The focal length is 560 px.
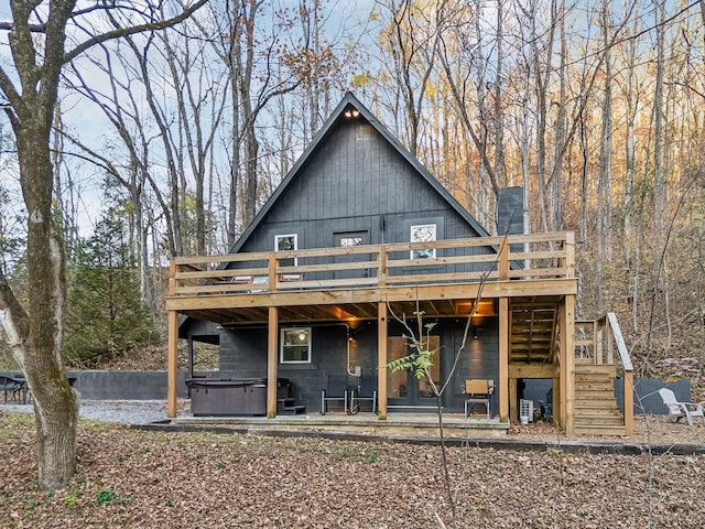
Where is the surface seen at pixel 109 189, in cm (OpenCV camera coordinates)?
(-1248, -388, 2867)

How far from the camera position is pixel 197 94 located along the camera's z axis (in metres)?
23.1

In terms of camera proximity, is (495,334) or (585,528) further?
(495,334)

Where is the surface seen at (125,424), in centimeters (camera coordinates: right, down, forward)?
(-444, 313, 1090)

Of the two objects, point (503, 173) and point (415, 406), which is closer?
point (415, 406)

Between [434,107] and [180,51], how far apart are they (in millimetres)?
11961

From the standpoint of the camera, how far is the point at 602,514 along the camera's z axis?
22.1ft

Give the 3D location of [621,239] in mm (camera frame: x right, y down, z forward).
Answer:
(10532, -969, 21828)

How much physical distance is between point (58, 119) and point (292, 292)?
1866 centimetres

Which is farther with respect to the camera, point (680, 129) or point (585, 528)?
point (680, 129)

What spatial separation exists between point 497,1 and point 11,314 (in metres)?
17.3

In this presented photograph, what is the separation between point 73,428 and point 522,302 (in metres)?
8.33

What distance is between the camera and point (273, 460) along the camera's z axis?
8.58 meters

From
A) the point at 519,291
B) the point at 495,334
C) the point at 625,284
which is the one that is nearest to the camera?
the point at 519,291

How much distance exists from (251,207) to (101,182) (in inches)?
472

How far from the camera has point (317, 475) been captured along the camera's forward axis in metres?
8.02

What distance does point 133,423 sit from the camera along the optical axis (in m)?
11.0

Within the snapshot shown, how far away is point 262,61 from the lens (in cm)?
2077

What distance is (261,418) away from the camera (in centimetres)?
1166

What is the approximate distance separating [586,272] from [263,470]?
17.7 meters

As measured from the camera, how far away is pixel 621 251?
21.4 metres

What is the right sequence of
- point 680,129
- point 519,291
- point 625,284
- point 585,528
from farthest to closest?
point 680,129
point 625,284
point 519,291
point 585,528

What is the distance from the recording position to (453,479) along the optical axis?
785 cm
